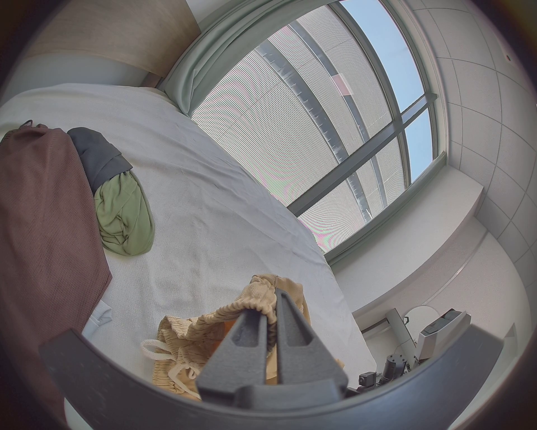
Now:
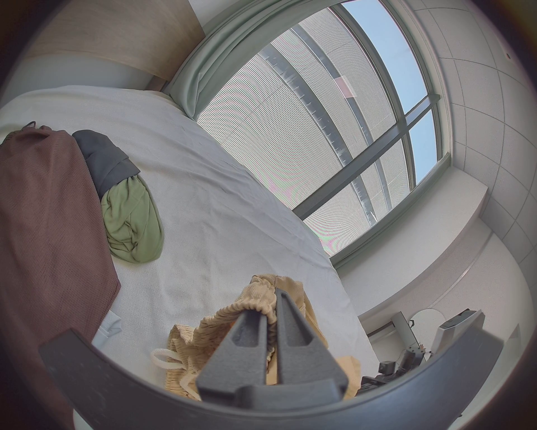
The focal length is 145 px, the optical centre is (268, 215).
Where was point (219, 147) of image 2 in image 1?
[213, 144]
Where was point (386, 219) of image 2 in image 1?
[381, 217]
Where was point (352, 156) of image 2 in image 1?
[348, 153]
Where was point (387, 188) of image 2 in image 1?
[383, 186]
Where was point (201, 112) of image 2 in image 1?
[195, 109]
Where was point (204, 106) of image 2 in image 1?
[199, 102]
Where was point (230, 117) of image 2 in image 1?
[225, 114]
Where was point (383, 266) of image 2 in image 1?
[377, 263]
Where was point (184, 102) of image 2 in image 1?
[179, 98]
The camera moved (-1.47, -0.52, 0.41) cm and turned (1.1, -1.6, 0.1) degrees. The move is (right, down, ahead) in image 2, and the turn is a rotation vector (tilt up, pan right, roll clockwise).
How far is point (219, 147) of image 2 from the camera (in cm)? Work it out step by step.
Same point in image 1: (213, 144)
Lens distortion: too large to triangulate
Depth by eye ≈ 86.9 cm
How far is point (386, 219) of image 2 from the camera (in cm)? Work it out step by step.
Same point in image 1: (381, 217)
Lens distortion: too large to triangulate
Depth by eye ≈ 162.3 cm
